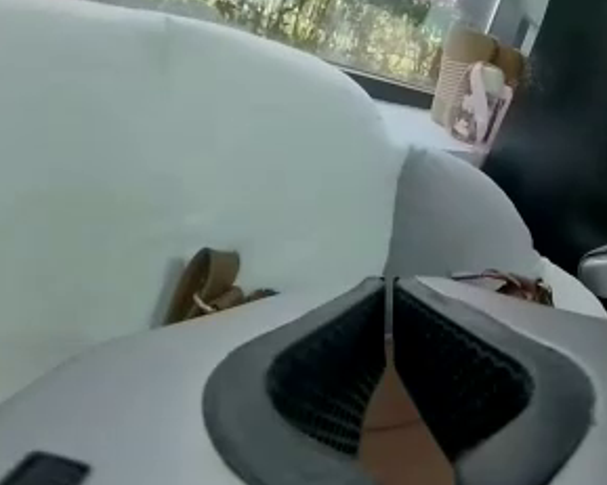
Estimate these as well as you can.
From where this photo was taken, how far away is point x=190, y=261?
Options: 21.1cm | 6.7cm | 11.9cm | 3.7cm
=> 21.1cm
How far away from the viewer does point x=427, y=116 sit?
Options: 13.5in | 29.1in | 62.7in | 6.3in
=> 29.1in
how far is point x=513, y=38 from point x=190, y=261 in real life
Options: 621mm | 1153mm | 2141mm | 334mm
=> 1153mm
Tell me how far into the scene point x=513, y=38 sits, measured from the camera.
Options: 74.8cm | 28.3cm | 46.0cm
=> 74.8cm
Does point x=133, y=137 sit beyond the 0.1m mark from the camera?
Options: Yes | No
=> Yes
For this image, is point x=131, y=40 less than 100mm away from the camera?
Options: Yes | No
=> No
